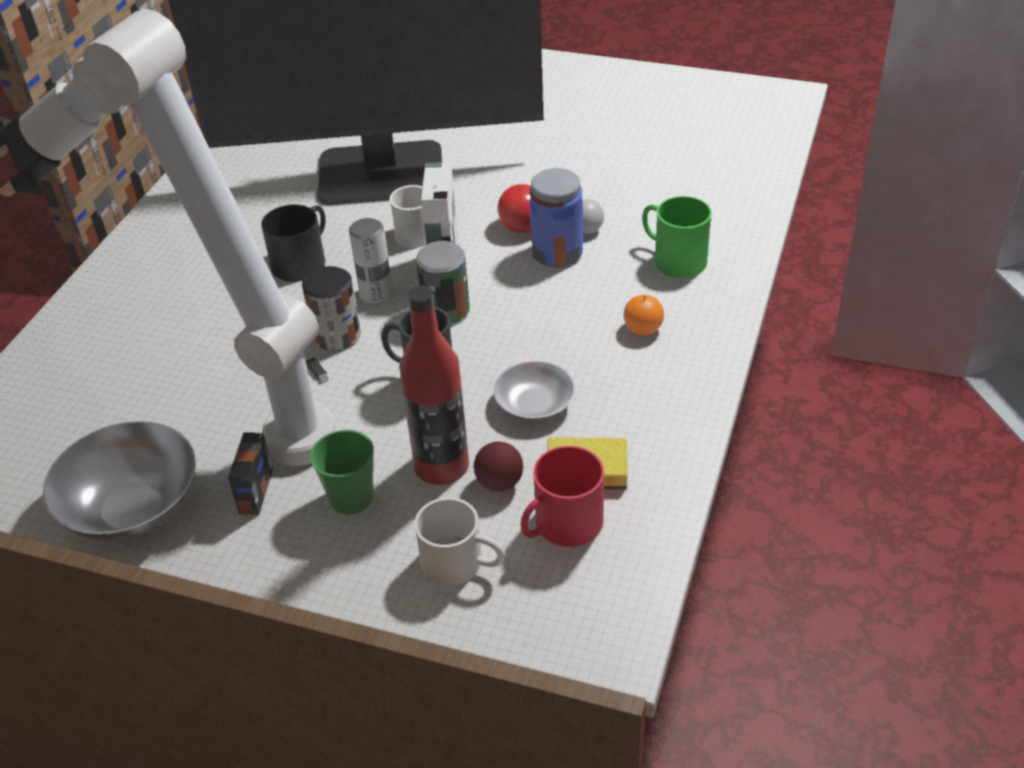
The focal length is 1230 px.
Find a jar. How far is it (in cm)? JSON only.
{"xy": [556, 217], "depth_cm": 188.9}
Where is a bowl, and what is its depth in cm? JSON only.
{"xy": [534, 390], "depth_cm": 175.8}
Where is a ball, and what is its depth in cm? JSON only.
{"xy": [498, 466], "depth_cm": 158.3}
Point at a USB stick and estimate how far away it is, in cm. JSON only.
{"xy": [317, 369], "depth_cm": 180.4}
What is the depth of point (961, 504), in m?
2.433
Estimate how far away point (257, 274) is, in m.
1.499
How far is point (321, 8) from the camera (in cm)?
195.0
